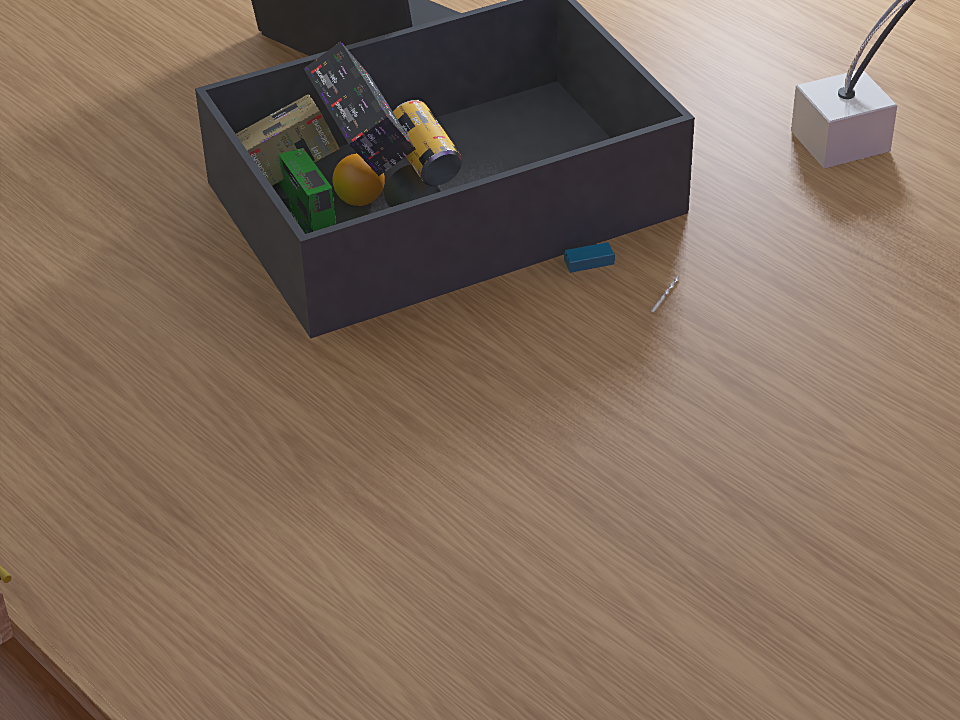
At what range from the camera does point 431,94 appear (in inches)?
119.65

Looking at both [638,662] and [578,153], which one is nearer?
[638,662]

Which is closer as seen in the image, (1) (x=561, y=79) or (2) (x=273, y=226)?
(2) (x=273, y=226)

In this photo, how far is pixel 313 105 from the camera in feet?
9.377

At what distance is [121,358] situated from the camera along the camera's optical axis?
2671 millimetres

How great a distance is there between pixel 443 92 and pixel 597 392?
26.46 inches

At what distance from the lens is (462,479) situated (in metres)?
2.488

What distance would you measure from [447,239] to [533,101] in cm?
48.6

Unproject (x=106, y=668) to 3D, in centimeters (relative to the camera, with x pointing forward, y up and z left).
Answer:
(227.3, -35.6, 43.1)

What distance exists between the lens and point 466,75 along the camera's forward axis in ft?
9.999

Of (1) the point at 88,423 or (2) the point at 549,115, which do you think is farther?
(2) the point at 549,115

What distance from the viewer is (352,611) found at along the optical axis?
233.0 cm

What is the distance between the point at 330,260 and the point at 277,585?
483mm

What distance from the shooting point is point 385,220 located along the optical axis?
8.611 feet

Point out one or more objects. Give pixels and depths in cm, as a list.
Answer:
- block (589,257): 278.1 cm
- can (428,144): 279.0 cm

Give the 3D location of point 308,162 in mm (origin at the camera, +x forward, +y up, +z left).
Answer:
(2832, 284, 247)

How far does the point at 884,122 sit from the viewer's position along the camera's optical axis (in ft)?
9.650

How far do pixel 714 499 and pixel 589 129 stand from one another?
79.9cm
